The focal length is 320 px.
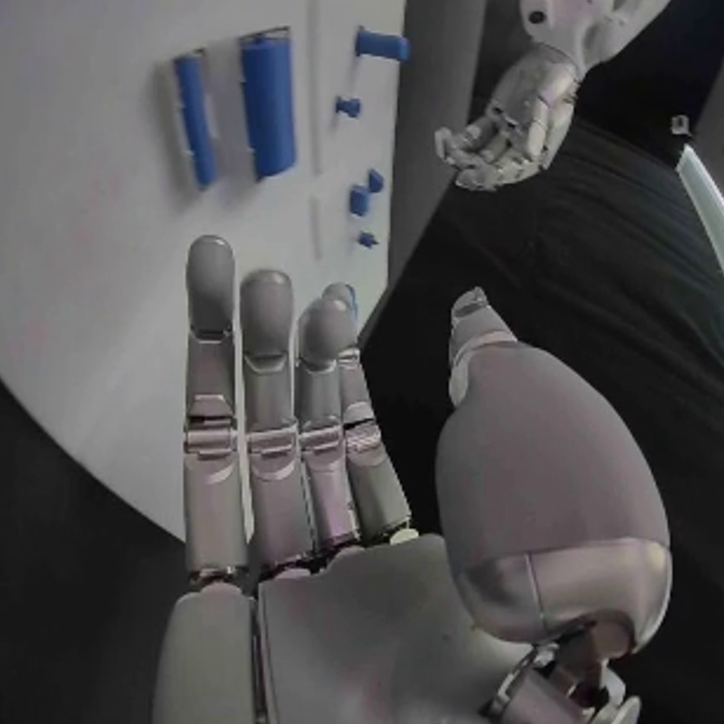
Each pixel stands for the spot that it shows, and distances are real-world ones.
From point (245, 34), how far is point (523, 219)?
4.095 feet

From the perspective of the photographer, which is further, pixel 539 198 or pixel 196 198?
pixel 539 198

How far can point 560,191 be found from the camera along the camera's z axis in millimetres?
1225

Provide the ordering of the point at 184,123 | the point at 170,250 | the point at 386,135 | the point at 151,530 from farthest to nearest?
the point at 386,135
the point at 151,530
the point at 170,250
the point at 184,123

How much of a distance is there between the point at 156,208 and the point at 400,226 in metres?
0.419

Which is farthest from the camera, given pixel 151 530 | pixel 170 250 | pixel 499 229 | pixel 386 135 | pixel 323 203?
pixel 499 229

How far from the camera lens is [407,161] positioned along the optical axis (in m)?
0.432

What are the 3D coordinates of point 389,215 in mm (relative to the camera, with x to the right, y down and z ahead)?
(35, -169, 435)

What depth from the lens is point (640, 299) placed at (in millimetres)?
956

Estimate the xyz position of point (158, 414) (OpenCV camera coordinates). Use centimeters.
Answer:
(-11.6, 2.4, 16.2)

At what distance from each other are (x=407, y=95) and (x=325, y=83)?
0.205 m

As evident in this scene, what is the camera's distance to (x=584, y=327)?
0.893 m

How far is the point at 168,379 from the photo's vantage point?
0.166 metres

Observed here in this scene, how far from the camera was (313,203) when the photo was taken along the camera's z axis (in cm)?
25.5

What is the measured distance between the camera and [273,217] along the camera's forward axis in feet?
0.722

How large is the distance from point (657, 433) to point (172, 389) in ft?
3.873

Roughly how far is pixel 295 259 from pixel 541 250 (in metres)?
1.109

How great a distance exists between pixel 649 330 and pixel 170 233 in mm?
1416

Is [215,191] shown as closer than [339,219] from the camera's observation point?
Yes

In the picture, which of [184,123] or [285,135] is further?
[285,135]

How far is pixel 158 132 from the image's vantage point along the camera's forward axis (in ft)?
0.402

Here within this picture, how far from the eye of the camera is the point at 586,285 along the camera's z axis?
977 millimetres

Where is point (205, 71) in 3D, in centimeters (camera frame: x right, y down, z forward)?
(-7.9, -10.7, 11.9)
